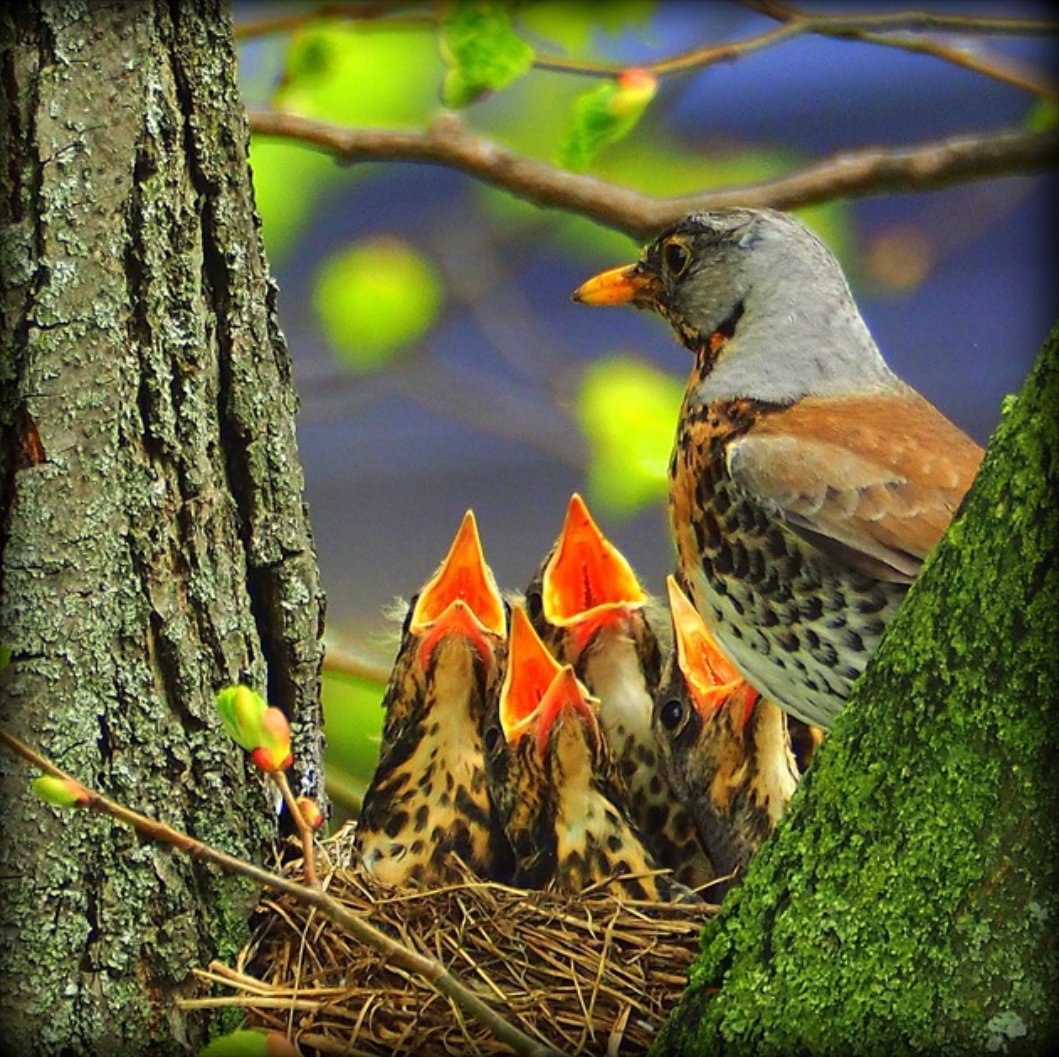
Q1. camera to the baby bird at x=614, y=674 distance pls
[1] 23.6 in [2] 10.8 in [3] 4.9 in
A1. 1

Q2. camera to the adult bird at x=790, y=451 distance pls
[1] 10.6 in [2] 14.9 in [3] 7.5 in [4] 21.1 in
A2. 4

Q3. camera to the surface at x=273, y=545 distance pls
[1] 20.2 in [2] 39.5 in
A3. 1

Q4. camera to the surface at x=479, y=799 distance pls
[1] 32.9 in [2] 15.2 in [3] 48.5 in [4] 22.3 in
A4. 4

